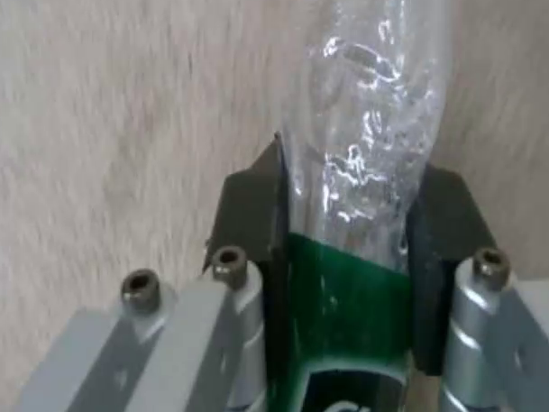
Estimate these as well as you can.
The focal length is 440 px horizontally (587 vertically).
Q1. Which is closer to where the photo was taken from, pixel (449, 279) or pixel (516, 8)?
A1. Pixel (449, 279)

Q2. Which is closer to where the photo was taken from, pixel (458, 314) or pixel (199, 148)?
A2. Pixel (458, 314)

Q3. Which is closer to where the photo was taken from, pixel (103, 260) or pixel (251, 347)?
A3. Pixel (251, 347)

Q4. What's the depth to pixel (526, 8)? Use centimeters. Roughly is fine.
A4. Roughly 18 centimetres

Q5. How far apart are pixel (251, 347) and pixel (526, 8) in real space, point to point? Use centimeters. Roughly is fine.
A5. Roughly 16 centimetres

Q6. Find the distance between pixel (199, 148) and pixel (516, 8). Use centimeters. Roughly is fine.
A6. Roughly 14 centimetres

